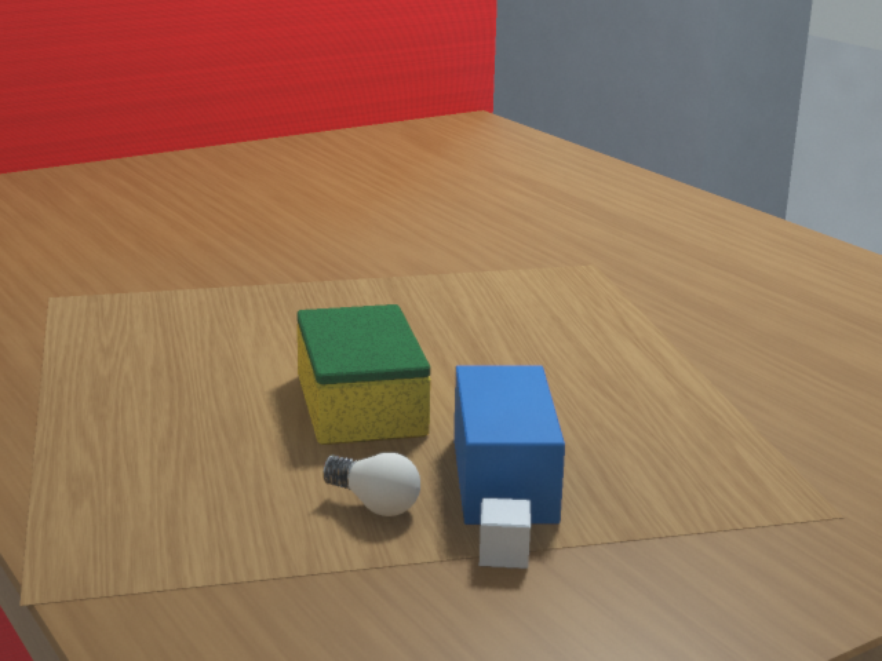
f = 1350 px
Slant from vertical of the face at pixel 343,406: 0 degrees
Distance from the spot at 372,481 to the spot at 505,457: 0.06 m
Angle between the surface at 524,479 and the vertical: 0 degrees
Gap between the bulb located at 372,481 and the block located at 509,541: 0.03 m
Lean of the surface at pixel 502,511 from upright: 90 degrees
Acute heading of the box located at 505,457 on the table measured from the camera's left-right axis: 87 degrees
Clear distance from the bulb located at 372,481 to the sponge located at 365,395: 0.04 m
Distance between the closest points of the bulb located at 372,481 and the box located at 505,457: 0.02 m
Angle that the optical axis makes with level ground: 22 degrees
